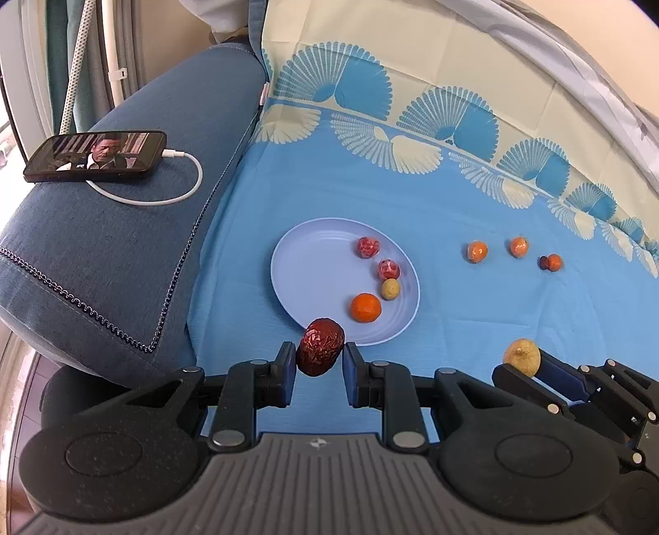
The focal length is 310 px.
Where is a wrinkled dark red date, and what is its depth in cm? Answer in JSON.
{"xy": [323, 338], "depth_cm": 14.6}
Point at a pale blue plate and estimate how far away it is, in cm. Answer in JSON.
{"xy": [319, 272], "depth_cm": 40.7}
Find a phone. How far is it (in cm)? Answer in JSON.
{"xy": [106, 157], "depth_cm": 23.2}
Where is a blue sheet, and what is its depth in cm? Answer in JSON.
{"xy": [445, 205], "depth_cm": 56.4}
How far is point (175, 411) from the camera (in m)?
0.07
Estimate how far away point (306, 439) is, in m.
0.06
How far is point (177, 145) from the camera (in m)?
0.31
